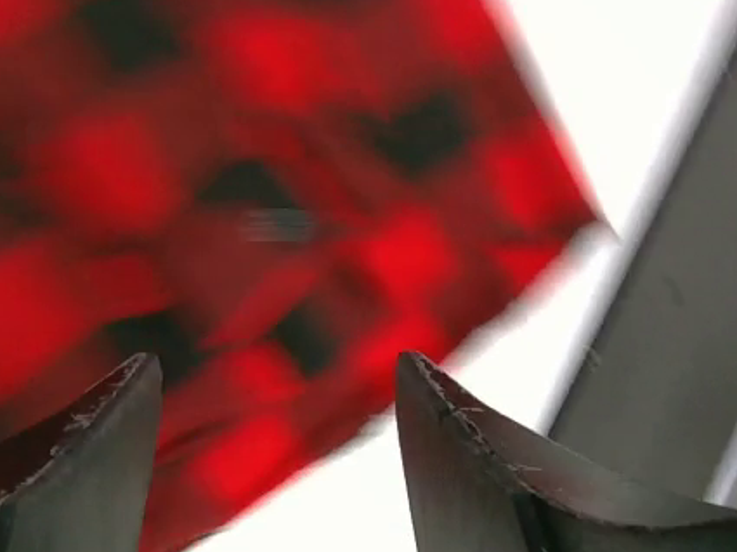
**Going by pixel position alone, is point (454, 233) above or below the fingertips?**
Above

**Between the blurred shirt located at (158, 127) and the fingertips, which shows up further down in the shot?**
The fingertips

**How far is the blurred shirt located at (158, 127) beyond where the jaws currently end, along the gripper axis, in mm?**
About 113 mm

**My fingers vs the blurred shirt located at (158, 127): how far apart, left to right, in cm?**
Left: 4.3 cm

